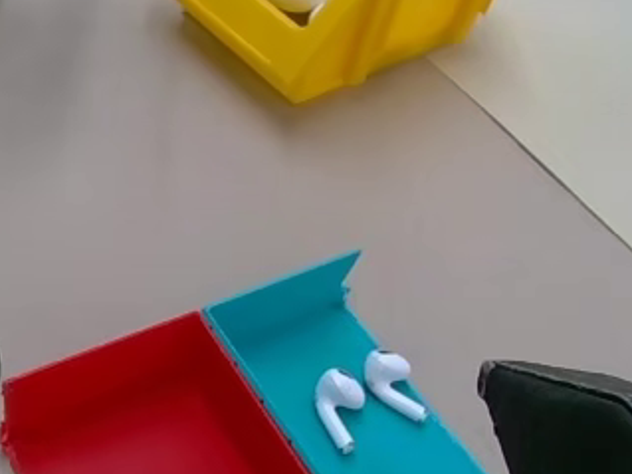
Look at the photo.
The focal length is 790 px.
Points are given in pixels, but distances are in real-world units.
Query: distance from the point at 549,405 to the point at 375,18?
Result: 0.329 m.
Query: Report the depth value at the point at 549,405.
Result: 0.090 m.
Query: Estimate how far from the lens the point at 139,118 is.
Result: 0.382 m.
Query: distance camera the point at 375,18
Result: 0.396 m.
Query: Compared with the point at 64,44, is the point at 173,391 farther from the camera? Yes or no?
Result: No.
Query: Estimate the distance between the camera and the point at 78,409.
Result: 0.256 m.
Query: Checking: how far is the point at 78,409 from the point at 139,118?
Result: 0.172 m.
